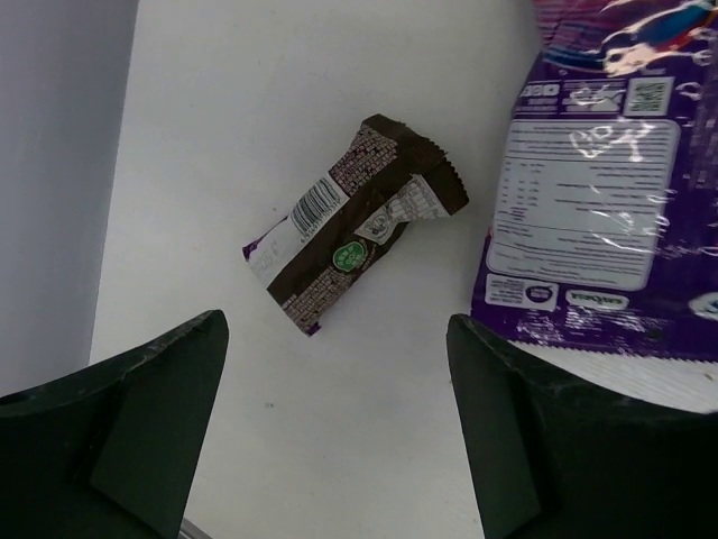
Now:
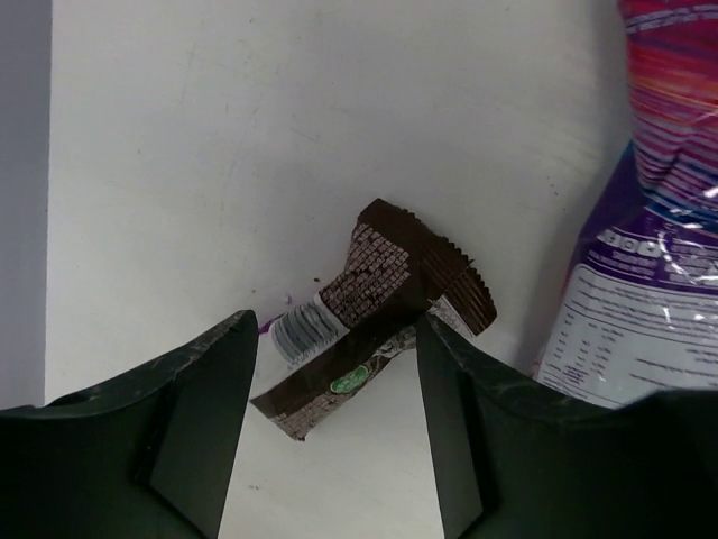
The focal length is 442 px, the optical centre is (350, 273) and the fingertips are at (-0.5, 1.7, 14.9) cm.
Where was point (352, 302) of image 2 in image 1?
[352, 173]
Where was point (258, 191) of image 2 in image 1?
[281, 123]
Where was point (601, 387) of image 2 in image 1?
[538, 218]
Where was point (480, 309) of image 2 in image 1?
[455, 195]
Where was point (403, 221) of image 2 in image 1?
[396, 127]
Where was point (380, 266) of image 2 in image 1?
[375, 148]
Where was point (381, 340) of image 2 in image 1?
[373, 206]
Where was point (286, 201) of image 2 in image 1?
[304, 128]
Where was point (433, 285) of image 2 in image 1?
[414, 165]
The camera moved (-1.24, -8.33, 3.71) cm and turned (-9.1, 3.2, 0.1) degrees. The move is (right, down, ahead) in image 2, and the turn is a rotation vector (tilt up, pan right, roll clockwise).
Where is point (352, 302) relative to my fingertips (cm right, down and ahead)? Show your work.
In image 1: (352, 173)
Lens distortion: small
Corrected for the turn = (352, 173) rotated by (9.1, -3.2, -0.1) degrees = (326, 96)
Shift in y = 96 - 302 = -206 px
Pixels from centre = 96 - 273 = -177 px
Depth = (focal length * move down - pixels from centre * move ahead) / shift = (442 * (-8.33) - (-177) * 3.71) / (-206) = (-3681.86 - (-656.67)) / (-206) = -3025.19 / (-206) = 14.7 cm
Right of the camera = (x - centre x) * depth / focal length = (352 - 350) * 14.7 / 442 = 0.1 cm
Down from the camera = (y - centre y) * depth / focal length = (302 - 273) * 14.7 / 442 = 1.0 cm
From the fingertips = (right, down, depth) - fingertips = (0.1, 1.0, 14.7) - (-0.5, 1.7, 14.9) = (0.6, -0.7, -0.2) cm
Is that point where the fingertips would close? yes
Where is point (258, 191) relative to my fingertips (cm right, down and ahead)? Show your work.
In image 1: (281, 123)
Lens distortion: small
Corrected for the turn = (281, 123) rotated by (9.1, -3.2, -0.1) degrees = (249, 37)
Shift in y = 37 - 191 = -154 px
Pixels from centre = 37 - 273 = -236 px
Depth = (focal length * move down - pixels from centre * move ahead) / shift = (442 * (-8.33) - (-236) * 3.71) / (-154) = (-3681.86 - (-875.56)) / (-154) = -2806.3 / (-154) = 18.2 cm
Right of the camera = (x - centre x) * depth / focal length = (258 - 350) * 18.2 / 442 = -3.8 cm
Down from the camera = (y - centre y) * depth / focal length = (191 - 273) * 18.2 / 442 = -3.4 cm
From the fingertips = (right, down, depth) - fingertips = (-3.8, -3.4, 18.2) - (-0.5, 1.7, 14.9) = (-3.3, -5.1, 3.3) cm
Is that point where the fingertips would close? no
